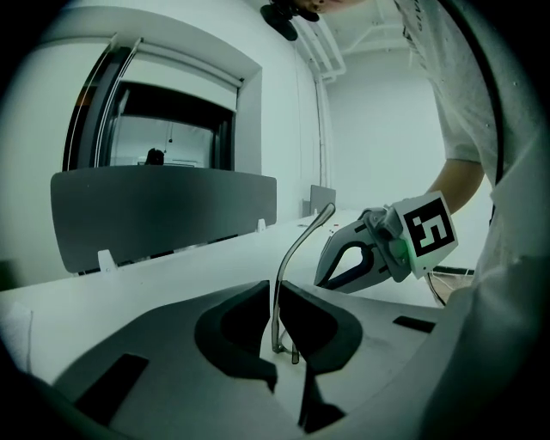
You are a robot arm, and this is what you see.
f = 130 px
Operator: depth from camera for the surface at (310, 148)
Robot: ~1252 mm
Operator: Would the surface at (205, 137) be farther from the viewpoint than the surface at (390, 174)? Answer yes or no.
Robot: no
Operator: camera-to-surface at (250, 174) minus camera-to-surface at (335, 290)?
Robot: ~364 mm
Operator: Which is further into the scene, the surface at (301, 222) or the surface at (269, 254)?
Robot: the surface at (301, 222)
